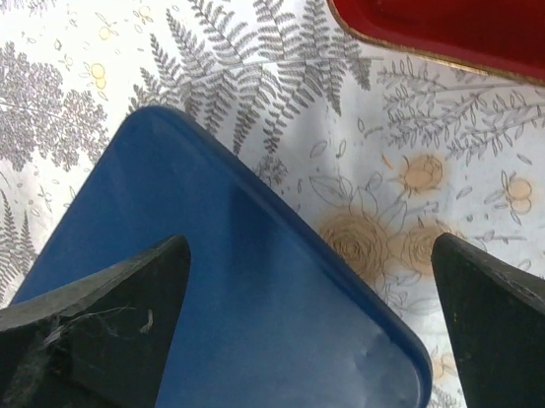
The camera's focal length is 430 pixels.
**Question:** Is the red tray at (522, 18) left or right of the robot hand?
**Answer:** right

